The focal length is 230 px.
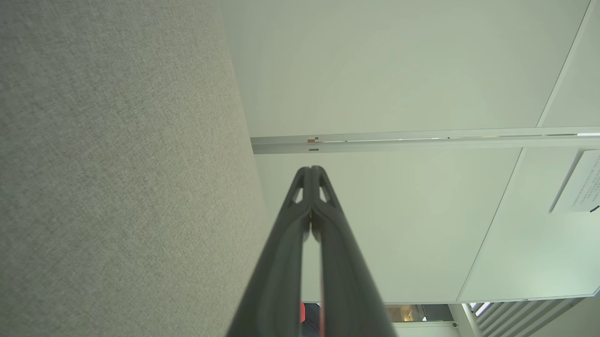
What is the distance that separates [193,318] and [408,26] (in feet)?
2.493

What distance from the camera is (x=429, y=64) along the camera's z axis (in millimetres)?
650

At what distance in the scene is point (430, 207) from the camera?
95.2 centimetres

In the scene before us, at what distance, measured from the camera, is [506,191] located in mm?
886

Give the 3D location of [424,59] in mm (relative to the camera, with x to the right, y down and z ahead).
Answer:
(354, -287, 642)

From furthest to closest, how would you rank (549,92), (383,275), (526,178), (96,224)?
(383,275) → (526,178) → (549,92) → (96,224)

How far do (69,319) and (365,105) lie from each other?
0.751 metres

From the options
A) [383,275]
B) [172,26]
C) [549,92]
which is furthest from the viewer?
[383,275]

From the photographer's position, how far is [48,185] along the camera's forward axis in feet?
0.399

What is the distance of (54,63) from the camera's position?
123 mm

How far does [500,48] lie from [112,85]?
87.0 centimetres

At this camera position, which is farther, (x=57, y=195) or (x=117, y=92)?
(x=117, y=92)

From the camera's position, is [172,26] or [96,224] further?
[172,26]

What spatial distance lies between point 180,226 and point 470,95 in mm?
839

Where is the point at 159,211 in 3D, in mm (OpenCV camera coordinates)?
(-128, 47, 203)

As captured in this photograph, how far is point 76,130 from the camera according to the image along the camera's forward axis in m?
0.136

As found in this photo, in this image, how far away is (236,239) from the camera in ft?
1.209

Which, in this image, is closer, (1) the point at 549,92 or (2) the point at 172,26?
(2) the point at 172,26

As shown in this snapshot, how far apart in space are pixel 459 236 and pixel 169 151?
49.17 inches

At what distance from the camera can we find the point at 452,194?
0.911m

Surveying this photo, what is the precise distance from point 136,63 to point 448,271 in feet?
4.970

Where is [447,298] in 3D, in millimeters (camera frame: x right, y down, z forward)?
(849, 802, 1271)

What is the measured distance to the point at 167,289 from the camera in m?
0.212
